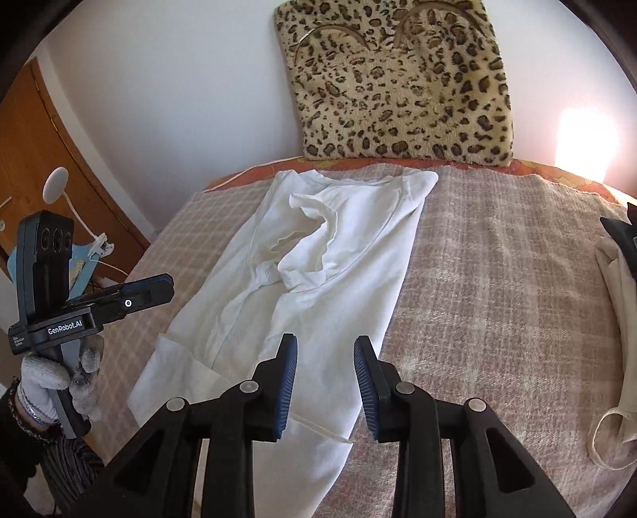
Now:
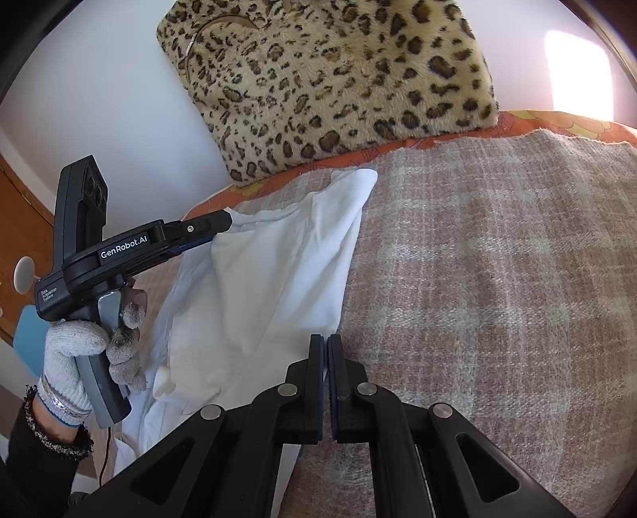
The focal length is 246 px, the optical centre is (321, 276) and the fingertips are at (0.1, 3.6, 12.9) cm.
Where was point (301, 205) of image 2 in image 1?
[385, 181]
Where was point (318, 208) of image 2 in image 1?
[408, 183]
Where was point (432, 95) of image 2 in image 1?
[474, 138]
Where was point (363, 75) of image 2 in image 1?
[434, 112]
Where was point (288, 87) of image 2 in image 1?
[379, 100]
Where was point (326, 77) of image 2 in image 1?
[409, 104]
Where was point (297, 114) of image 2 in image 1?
[381, 121]
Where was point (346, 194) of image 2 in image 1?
[424, 181]
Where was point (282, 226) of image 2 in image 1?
[373, 188]
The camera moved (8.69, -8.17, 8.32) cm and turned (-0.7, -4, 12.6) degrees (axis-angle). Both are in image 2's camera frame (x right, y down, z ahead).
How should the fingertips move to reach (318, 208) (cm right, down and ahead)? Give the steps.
In image 1: (408, 183)
Lens distortion: too large to triangulate
Estimated depth ~ 16.6 cm
Right of the camera = (x - centre x) * depth / focal length = (318 - 321) * 16.6 / 246 = -0.2 cm
Down from the camera = (y - centre y) * depth / focal length = (208 - 276) * 16.6 / 246 = -4.6 cm
From the fingertips = (right, down, depth) - fingertips = (-0.2, -4.6, 16.6) - (0.1, 3.6, 12.9) = (-0.3, -8.2, 3.7) cm
Is that point where the fingertips would close? no
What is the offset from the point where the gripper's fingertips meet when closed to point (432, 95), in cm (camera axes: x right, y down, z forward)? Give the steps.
In image 1: (474, 138)
Lens distortion: too large to triangulate
Estimated depth ~ 15.6 cm
Right of the camera ~ 9.8 cm
Down from the camera ~ -15.9 cm
From the fingertips = (right, down, depth) - fingertips = (9.8, -15.9, 15.6) - (0.1, 3.6, 12.9) = (9.7, -19.5, 2.7) cm
Is that point where the fingertips would close? no
